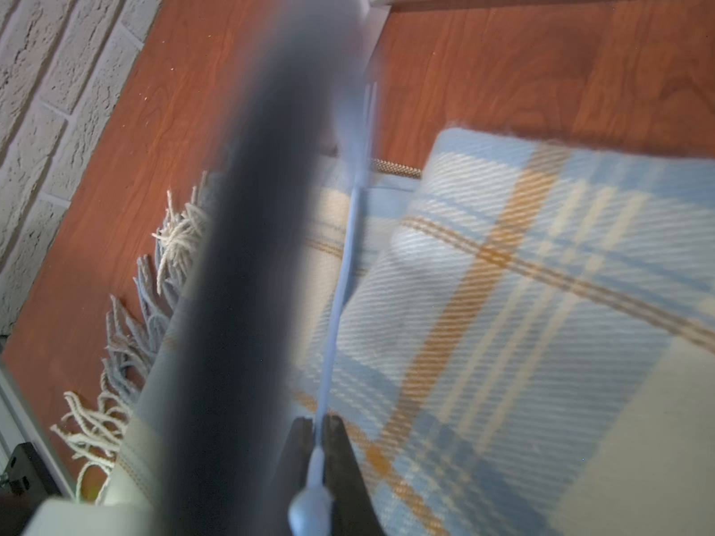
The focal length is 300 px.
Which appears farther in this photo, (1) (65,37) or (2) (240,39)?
(1) (65,37)

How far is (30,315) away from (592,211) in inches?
22.11

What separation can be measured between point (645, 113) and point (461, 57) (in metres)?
0.112

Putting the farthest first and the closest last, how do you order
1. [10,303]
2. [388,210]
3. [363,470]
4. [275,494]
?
[10,303] → [388,210] → [363,470] → [275,494]

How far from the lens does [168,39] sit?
36.9 cm

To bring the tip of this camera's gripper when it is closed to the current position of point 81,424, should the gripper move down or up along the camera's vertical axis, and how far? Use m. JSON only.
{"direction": "down", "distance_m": 0.093}

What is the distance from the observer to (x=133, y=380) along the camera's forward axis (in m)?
0.258

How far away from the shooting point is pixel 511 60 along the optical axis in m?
0.217

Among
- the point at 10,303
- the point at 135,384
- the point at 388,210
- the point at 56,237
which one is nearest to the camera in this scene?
the point at 388,210

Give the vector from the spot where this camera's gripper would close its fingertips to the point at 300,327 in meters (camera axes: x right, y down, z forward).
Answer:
(-0.029, -0.011, 0.111)

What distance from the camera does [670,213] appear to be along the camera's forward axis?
0.139 meters

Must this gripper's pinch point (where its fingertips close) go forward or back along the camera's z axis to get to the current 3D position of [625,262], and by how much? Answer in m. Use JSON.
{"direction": "forward", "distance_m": 0.041}

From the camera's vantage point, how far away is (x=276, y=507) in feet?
0.204

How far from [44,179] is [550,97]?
61.2 cm

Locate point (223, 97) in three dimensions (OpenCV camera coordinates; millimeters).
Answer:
(-146, -173, 307)

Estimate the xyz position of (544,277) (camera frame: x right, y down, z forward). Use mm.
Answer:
(81, 4, 145)

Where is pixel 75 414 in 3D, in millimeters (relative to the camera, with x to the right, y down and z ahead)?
(-281, 137, 267)

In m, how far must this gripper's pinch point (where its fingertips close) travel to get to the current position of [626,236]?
0.145

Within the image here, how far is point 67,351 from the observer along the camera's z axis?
0.976 ft

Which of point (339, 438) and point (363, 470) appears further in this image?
point (363, 470)

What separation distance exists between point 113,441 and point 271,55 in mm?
377

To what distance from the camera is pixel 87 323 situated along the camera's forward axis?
11.69 inches

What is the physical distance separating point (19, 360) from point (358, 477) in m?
0.487

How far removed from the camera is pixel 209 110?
0.311 metres

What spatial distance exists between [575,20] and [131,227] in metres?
0.420

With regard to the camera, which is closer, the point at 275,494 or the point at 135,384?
the point at 275,494

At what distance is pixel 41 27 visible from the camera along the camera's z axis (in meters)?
0.341
